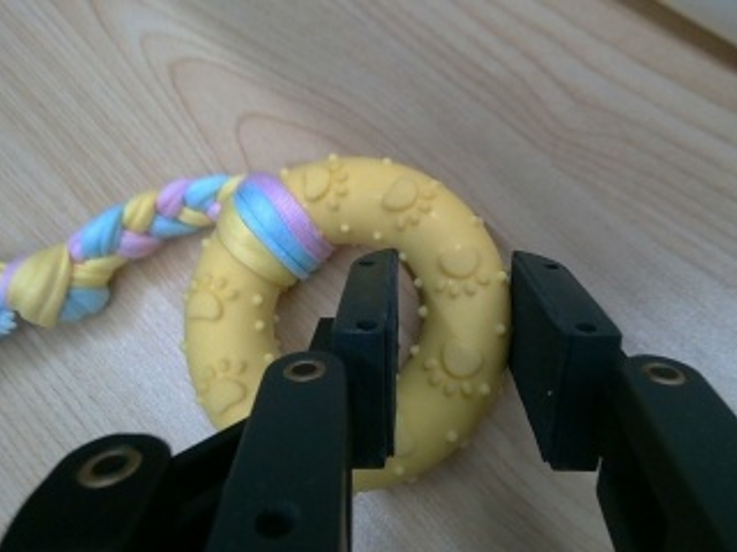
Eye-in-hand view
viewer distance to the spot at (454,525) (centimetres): 11
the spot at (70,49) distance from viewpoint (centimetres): 16
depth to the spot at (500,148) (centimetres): 13
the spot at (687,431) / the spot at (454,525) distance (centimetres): 6
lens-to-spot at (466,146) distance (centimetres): 13
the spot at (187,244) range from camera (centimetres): 13
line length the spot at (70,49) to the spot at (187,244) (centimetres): 8
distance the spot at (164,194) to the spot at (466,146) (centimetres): 8
